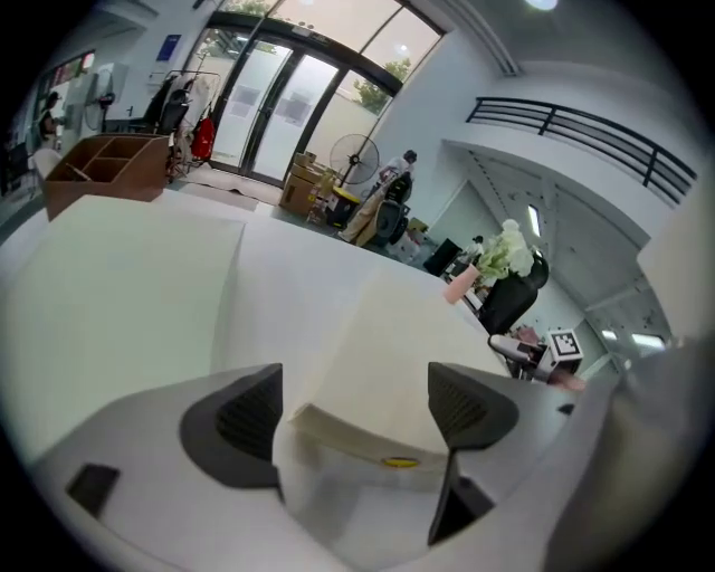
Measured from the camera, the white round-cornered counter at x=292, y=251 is 0.3 m away.
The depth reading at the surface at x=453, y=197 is 3.4 m.
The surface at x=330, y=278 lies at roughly 0.3 m from the camera.
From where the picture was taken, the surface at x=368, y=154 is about 2.4 m away.
